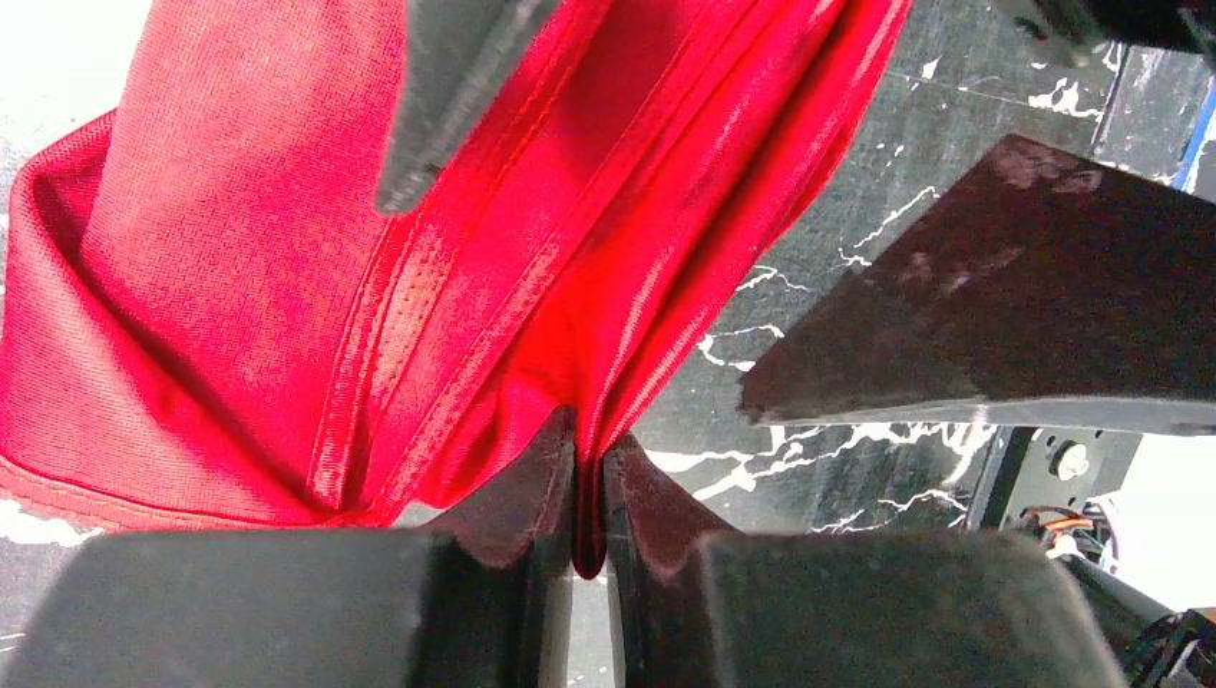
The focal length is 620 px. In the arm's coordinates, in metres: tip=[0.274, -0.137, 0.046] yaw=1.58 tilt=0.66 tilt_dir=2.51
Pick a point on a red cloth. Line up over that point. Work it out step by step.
Red cloth: pixel (288, 359)
Where the gripper would land: (554, 390)
Error right in the image ≈ -0.063 m
Error up in the image ≈ 0.020 m
Image right, in the arm's axes = (cos(yaw), sin(yaw)) = (cos(1.58), sin(1.58)) = (-0.009, 1.000)
Image up, in the arm's axes = (-sin(yaw), cos(yaw)) = (-1.000, -0.009)
Move = error right × image right + error up × image up = -0.063 × (-0.009, 1.000) + 0.020 × (-1.000, -0.009) = (-0.019, -0.063) m
Goal = tip + move = (0.274, -0.137) + (-0.019, -0.063) = (0.255, -0.200) m
Length of the move = √((-0.019)² + (-0.063)²) = 0.066 m
Lined up before the move (within 0.02 m)? 0.066 ≥ 0.02, so no
